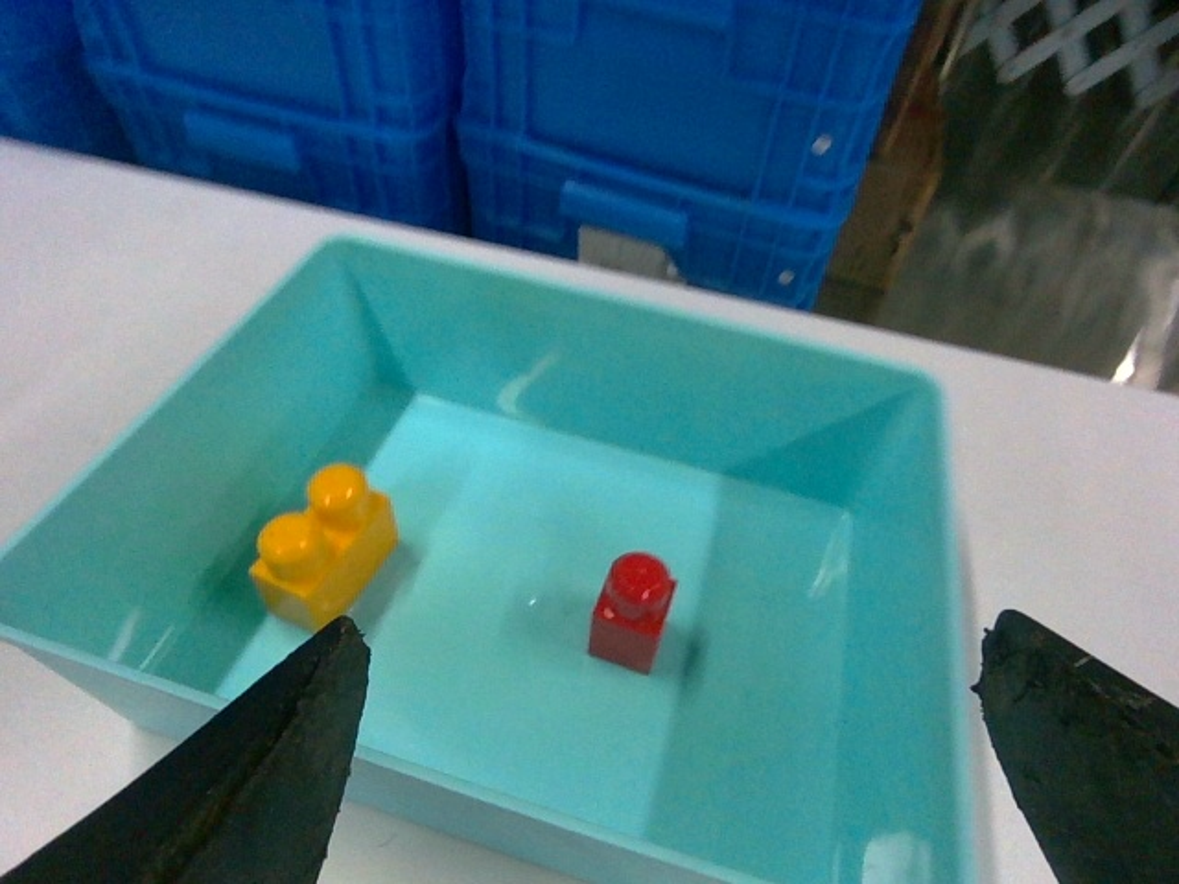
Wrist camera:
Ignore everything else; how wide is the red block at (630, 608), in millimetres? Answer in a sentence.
The physical width of the red block at (630, 608) comes out to 30 millimetres.

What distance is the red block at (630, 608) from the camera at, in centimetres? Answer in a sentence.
Seen from the camera, the red block at (630, 608) lies at a depth of 30.6 centimetres.

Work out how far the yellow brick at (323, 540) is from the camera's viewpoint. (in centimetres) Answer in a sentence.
From where the picture was taken, the yellow brick at (323, 540) is about 30.8 centimetres away.

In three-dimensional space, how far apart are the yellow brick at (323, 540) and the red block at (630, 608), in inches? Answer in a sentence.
The segment joining the yellow brick at (323, 540) and the red block at (630, 608) has a length of 5.1 inches.

